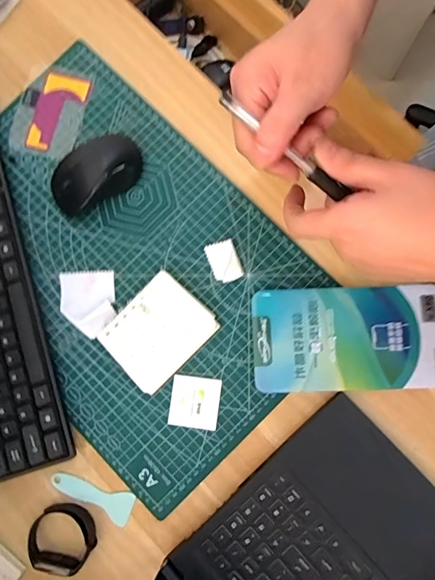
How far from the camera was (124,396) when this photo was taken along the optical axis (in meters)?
0.40

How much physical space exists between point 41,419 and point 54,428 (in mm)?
15

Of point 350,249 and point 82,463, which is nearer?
point 350,249

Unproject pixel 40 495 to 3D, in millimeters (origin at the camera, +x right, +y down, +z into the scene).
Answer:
(-183, 213, 398)

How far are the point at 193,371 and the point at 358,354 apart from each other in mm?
165

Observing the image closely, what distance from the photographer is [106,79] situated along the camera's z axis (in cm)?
44.9

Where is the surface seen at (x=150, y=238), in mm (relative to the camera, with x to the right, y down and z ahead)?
(-74, -56, 426)

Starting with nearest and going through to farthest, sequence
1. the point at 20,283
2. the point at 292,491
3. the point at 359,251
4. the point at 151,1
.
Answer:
the point at 359,251
the point at 292,491
the point at 20,283
the point at 151,1

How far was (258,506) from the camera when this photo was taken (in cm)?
36.8

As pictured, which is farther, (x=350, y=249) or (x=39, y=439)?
(x=39, y=439)

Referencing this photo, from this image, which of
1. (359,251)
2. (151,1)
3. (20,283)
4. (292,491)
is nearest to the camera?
(359,251)

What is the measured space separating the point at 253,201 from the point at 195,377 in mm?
197

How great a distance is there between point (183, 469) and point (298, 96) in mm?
345

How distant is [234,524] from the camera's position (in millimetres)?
367

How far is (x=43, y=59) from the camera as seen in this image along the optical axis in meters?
0.46

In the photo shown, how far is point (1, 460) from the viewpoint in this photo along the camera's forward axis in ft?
1.23

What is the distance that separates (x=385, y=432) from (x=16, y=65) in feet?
1.89

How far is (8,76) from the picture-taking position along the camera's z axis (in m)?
0.45

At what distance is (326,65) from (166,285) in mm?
241

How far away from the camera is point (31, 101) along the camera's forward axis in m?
0.45

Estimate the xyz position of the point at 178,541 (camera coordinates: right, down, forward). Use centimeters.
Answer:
(-3.8, 24.8, 37.9)

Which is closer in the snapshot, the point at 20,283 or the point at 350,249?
the point at 350,249

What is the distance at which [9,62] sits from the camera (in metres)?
0.46
